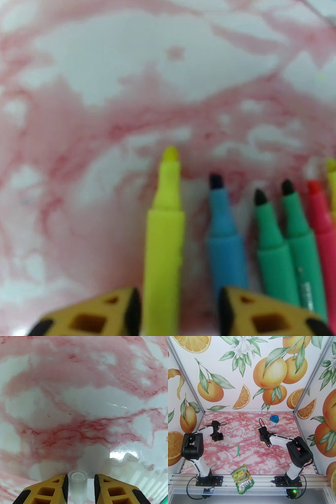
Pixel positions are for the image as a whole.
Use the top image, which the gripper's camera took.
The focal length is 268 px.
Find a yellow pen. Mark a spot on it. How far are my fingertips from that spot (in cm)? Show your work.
Where the fingertips would meet: pixel (188, 302), depth ≈ 9.0 cm
Yellow pen: pixel (163, 255), depth ≈ 9.9 cm
Ahead = object depth − fingertip depth = 9.9 − 9.0 = 0.9 cm
Right of the fingertips ≈ -1.0 cm
Down from the fingertips ≈ -1.6 cm
Straight-line distance = √(ahead² + right² + down²) = √(0.9² + (-1.0)² + (-1.6)²) = 2.1 cm
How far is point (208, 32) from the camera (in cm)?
12.6
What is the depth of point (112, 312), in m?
0.069
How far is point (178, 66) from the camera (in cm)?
12.2
